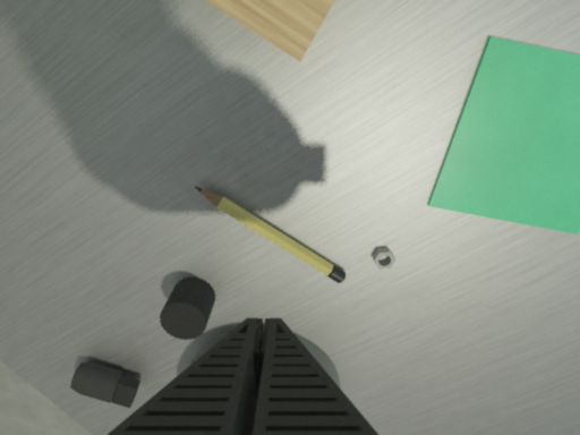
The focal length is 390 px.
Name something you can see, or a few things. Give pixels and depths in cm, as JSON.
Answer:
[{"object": "nut", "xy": [386, 262], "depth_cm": 20.2}, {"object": "pencil", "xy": [274, 236], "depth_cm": 19.3}, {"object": "cap", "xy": [188, 308], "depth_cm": 19.3}, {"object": "plug", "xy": [104, 384], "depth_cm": 23.1}, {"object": "tile", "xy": [517, 139], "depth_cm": 17.3}]

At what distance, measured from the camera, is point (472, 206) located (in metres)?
0.187

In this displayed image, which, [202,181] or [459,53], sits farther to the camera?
[202,181]

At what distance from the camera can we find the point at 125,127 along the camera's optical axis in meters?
0.180

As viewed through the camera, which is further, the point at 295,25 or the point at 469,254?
the point at 469,254

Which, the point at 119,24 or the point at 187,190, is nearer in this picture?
the point at 119,24

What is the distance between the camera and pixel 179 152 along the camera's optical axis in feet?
0.603

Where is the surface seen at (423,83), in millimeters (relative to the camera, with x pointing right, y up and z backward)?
(57, 58, -167)

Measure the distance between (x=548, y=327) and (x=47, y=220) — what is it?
0.918 feet

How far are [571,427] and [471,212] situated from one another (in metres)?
0.178

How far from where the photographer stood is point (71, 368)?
0.805 feet

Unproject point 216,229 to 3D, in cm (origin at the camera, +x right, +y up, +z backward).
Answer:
(-3.8, -0.6, -20.0)

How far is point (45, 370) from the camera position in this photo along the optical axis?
24.7 cm

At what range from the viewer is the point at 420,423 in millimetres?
254

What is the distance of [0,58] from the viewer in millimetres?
169

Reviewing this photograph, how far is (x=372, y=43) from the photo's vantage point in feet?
0.529

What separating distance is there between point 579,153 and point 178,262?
0.660 ft

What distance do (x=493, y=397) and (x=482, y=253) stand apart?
0.349 ft
